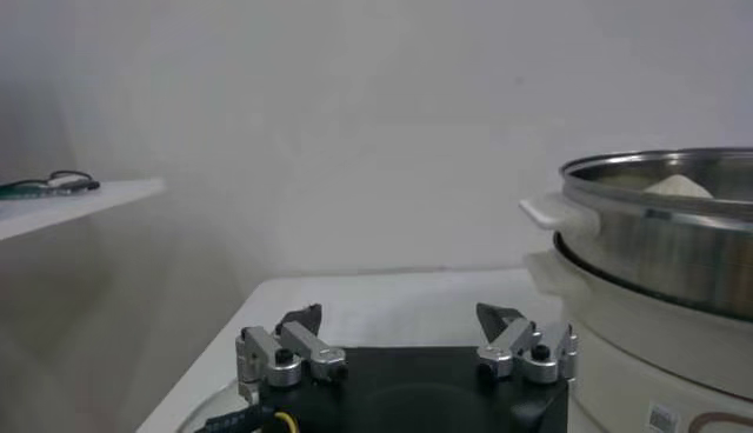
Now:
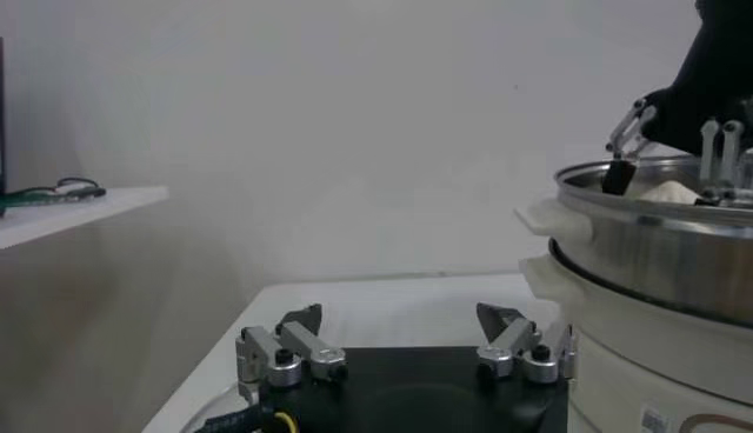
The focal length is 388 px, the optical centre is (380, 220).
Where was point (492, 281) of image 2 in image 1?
[492, 277]
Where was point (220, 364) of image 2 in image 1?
[218, 358]
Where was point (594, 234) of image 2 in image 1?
[602, 228]
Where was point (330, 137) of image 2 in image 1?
[328, 130]
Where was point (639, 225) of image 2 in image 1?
[647, 219]
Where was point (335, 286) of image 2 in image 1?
[334, 281]
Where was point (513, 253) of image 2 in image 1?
[513, 248]
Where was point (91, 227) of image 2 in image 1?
[85, 222]
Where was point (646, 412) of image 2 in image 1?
[654, 410]
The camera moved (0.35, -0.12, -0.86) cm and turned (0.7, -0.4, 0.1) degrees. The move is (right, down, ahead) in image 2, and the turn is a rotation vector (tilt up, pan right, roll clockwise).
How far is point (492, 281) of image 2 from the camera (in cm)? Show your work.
Same point in image 1: (492, 277)
Lens distortion: small
Corrected for the turn = (492, 277) rotated by (-0.7, 0.4, -0.1) degrees = (495, 282)
Shift in x = 495 - 492 = 3 px, too small to triangulate
Depth ≈ 67.6 cm
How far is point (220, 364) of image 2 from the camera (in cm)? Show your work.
Same point in image 1: (218, 358)
Lens distortion: small
Corrected for the turn = (218, 358) rotated by (-0.7, 0.4, -0.1) degrees = (221, 363)
Shift in x = 221 - 220 = 1 px, too small to triangulate
Depth ≈ 49.9 cm
